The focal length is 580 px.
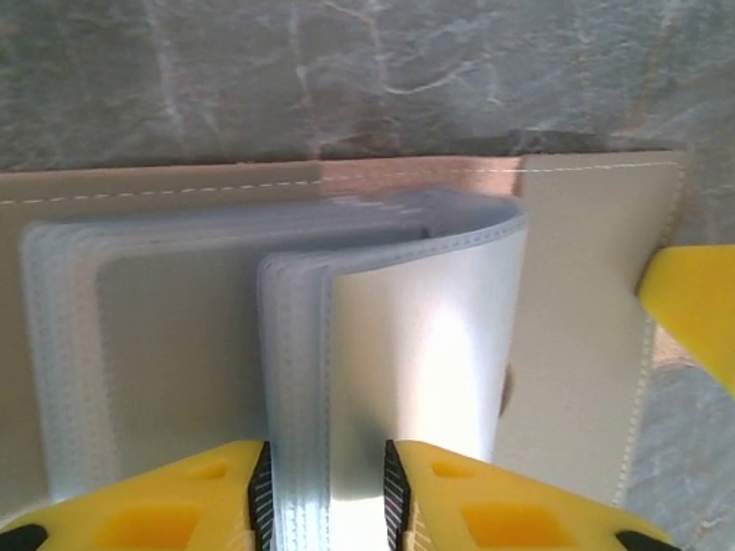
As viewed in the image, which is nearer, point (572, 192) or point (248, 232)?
point (248, 232)

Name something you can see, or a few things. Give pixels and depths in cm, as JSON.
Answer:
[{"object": "tan card holder", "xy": [586, 267], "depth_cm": 14.2}]

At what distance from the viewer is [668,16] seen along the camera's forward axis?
0.414 feet

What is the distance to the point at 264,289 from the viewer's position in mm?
88

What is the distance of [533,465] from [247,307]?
0.338 ft

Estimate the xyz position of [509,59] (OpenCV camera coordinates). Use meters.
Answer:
(0.027, -0.041, 0.110)

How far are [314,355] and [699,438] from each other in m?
0.17

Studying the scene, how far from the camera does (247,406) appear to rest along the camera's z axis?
3.87 inches

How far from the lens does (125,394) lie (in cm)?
8.8

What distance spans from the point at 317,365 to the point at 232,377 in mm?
15

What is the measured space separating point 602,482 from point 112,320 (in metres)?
0.16

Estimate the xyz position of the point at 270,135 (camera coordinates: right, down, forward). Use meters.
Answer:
(-0.016, -0.023, 0.093)

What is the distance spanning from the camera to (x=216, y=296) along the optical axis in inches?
3.53

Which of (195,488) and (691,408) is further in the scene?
(691,408)

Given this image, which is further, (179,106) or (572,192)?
(572,192)

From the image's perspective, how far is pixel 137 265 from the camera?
83 millimetres

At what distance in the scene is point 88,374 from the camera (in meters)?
0.09

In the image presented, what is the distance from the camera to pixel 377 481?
0.10 meters
